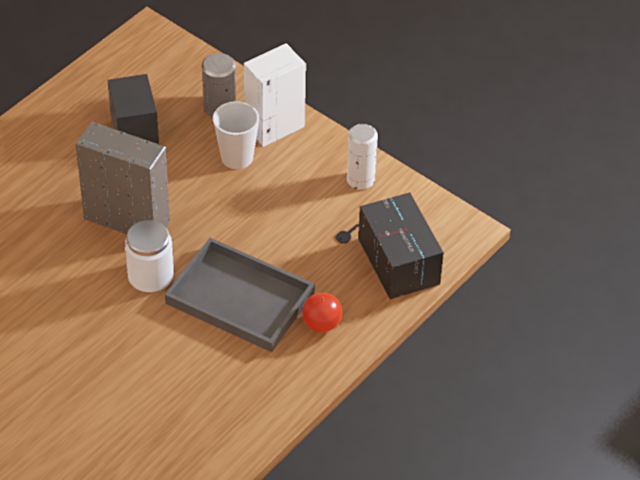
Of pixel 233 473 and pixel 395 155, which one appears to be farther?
pixel 395 155

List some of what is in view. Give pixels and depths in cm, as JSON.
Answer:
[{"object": "can", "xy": [361, 156], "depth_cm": 362.8}]

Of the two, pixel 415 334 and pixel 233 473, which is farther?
pixel 415 334

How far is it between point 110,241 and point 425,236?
59.4cm

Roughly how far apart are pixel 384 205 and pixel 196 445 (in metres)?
0.585

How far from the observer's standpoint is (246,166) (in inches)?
147.12

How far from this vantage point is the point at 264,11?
17.632 feet

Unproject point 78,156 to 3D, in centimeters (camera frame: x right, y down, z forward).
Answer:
(-44.0, -15.2, 350.7)

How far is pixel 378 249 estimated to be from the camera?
3.510 meters

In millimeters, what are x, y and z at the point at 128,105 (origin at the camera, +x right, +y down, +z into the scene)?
(-368, -259, 3702)

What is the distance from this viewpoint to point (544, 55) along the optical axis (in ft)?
17.326

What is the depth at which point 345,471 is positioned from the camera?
4384mm

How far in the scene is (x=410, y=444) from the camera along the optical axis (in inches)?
174.64

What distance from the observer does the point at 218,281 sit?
354.6 centimetres

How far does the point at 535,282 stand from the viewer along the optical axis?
15.606 feet

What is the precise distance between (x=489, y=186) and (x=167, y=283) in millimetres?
1617

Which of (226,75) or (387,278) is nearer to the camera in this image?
(387,278)

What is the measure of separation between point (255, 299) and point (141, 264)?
0.723ft
